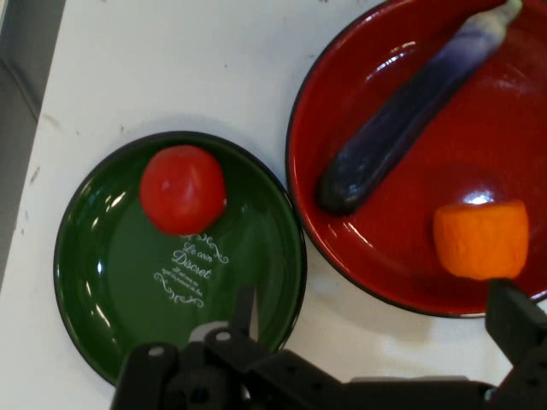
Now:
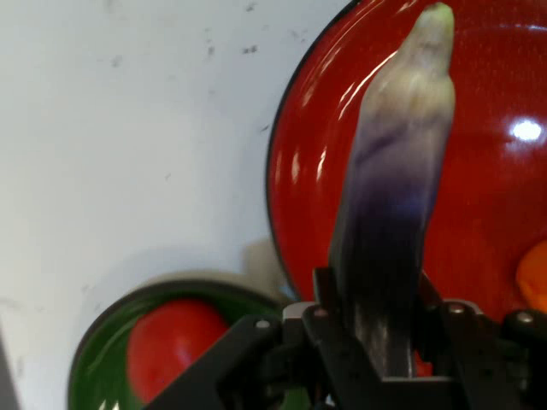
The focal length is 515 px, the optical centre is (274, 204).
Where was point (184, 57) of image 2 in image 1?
out of view
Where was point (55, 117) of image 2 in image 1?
out of view
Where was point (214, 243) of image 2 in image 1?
[239, 125]
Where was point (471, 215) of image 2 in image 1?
[427, 160]
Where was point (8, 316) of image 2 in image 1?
[50, 131]
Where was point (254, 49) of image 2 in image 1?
[327, 1]
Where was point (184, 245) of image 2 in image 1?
[215, 119]
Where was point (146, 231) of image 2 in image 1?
[191, 100]
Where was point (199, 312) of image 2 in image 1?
[213, 157]
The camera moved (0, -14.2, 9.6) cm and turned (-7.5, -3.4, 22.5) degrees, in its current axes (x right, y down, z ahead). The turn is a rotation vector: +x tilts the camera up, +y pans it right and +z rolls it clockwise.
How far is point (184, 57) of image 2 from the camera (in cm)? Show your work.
Match in image 1: out of view, so can't triangulate
Depth by eye ~ 33.1 cm
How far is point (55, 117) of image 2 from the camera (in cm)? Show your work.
Match in image 1: out of view, so can't triangulate
Depth by eye ~ 36.6 cm
